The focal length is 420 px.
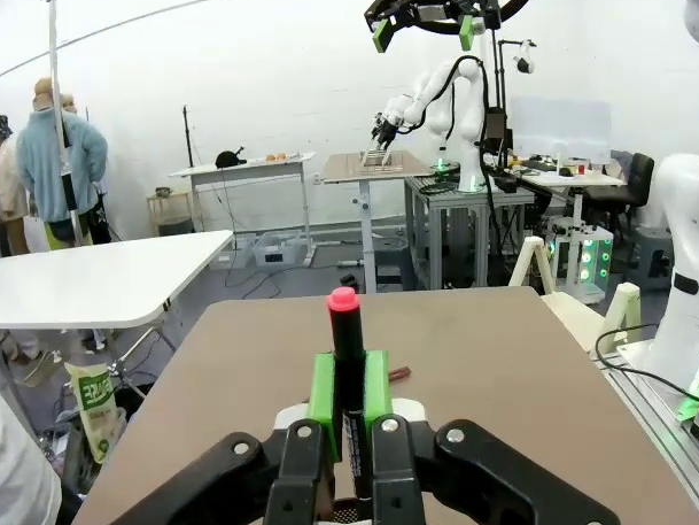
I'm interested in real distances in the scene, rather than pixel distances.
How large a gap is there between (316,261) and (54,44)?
2665 millimetres

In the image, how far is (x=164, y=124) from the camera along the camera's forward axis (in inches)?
150.43

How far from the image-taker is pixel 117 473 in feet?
1.178

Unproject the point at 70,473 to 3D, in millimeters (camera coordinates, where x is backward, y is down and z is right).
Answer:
(-1123, 757, -1006)

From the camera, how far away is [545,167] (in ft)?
7.536

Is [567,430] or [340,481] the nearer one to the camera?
[340,481]

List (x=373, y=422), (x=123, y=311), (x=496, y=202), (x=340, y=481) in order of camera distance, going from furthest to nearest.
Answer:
(x=496, y=202)
(x=123, y=311)
(x=340, y=481)
(x=373, y=422)

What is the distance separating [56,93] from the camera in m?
1.455

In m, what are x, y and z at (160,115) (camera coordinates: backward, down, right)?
(-3.792, -1.508, -1.937)

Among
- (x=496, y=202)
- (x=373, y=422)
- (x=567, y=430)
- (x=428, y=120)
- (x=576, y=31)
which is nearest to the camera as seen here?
(x=373, y=422)

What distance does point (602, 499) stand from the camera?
290mm

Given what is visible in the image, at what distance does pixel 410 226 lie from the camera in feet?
9.318

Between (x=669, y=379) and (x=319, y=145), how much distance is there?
12.158 ft

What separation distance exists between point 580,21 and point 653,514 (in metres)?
4.691

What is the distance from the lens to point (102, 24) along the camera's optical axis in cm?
343.2

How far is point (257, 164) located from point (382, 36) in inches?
108.45

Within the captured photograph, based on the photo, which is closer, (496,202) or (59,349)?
(496,202)

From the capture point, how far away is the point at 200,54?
11.790 feet

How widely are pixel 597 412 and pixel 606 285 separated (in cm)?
268.1

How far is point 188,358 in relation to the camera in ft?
1.886

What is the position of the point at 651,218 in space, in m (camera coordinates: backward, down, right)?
(-2.935, -0.386, 2.612)

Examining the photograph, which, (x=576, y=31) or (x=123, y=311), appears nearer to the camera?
(x=123, y=311)

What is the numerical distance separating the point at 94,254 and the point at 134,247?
0.486 feet
